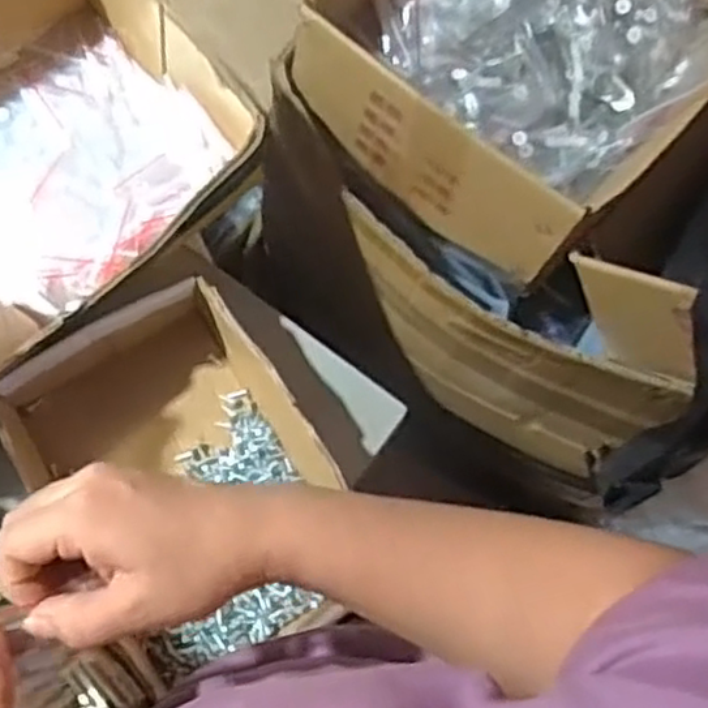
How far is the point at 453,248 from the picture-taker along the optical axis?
27.03 inches

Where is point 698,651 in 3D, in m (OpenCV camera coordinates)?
(0.103, 0.091, 0.286)

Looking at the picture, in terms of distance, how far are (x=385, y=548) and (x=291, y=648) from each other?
0.531 feet

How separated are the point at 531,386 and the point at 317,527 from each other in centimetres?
36.7

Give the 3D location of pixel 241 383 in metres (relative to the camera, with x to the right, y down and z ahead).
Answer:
(-0.082, 0.022, 0.633)

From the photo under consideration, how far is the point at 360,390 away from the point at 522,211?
6.33 inches

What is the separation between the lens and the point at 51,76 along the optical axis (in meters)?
0.659

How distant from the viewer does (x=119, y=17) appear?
2.135 ft

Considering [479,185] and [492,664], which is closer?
[492,664]

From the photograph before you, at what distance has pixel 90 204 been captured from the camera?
2.109 feet

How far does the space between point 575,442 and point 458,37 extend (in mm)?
331

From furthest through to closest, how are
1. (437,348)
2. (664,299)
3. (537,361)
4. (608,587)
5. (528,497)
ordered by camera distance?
(528,497) → (437,348) → (537,361) → (664,299) → (608,587)

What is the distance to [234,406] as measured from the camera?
62.9 cm

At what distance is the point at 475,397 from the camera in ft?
2.502

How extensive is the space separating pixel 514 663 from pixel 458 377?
0.381m

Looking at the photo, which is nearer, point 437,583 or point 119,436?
point 437,583

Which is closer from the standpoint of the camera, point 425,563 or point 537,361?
point 425,563

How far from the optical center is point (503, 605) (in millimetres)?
389

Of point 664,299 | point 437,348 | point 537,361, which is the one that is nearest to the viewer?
point 664,299

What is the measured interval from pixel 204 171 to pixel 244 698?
1.324 feet

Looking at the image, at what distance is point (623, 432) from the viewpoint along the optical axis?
2.326ft

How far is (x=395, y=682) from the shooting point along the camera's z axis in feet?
1.033

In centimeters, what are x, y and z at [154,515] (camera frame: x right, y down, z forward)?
(-8.3, 6.8, 35.9)
